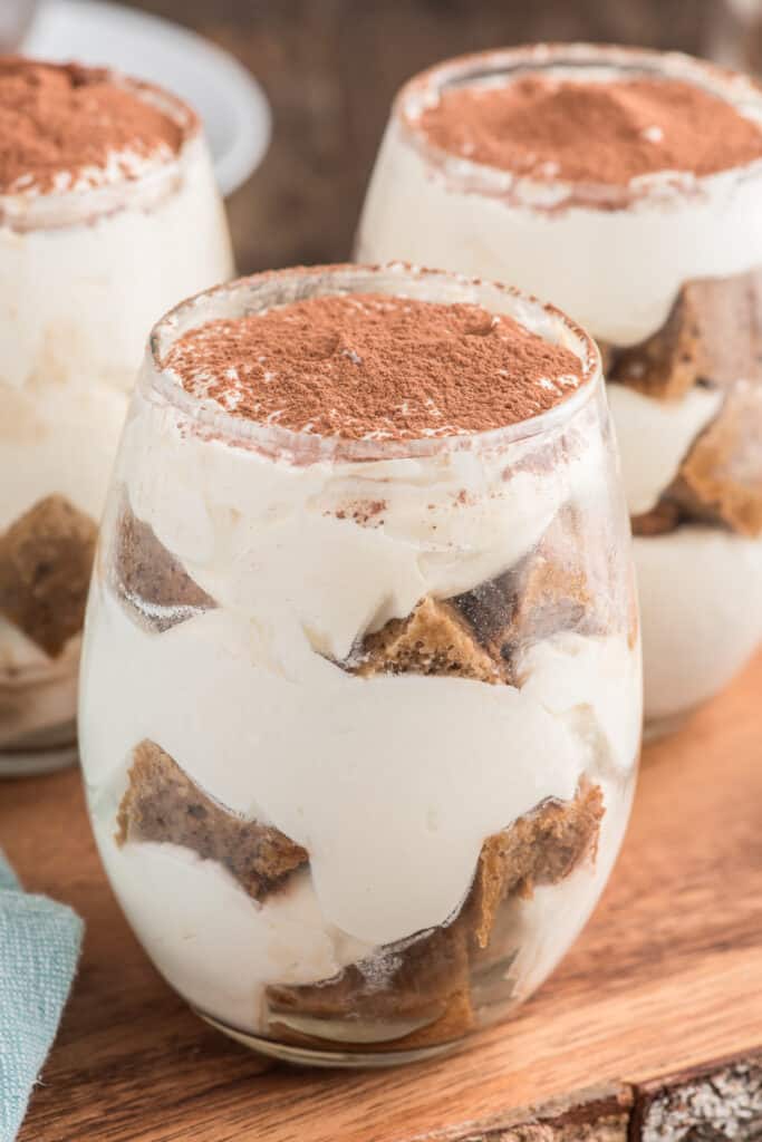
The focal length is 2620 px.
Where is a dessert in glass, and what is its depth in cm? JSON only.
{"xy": [360, 658], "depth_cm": 36.3}
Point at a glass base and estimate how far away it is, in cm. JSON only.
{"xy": [328, 1055], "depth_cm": 40.5}
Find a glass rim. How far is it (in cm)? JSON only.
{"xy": [358, 282], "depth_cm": 41.0}
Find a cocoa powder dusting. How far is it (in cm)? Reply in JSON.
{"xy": [375, 369], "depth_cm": 37.7}
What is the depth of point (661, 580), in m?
0.468
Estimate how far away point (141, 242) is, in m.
0.446
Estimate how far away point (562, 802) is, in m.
0.387
